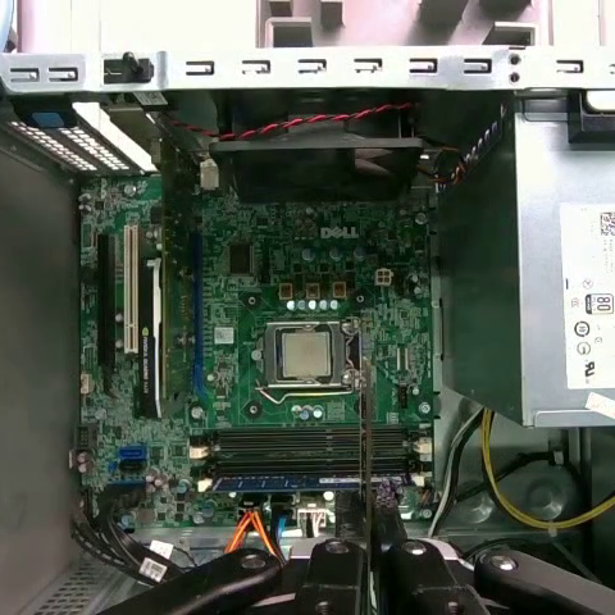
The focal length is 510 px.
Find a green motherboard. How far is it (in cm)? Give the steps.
Position in the image: (235, 317)
Opposite edges: (81, 340), (432, 344)
Size in pixels = √((432 − 81)² + (344 − 340)²) = 351 px
True size ≈ 24.3 cm
Distance = focal length × true size ÷ size in pixels = 510 × 24.3 ÷ 351 = 35.3 cm
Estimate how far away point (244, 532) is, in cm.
31.2
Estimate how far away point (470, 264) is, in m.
0.285
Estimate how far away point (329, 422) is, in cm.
35.1
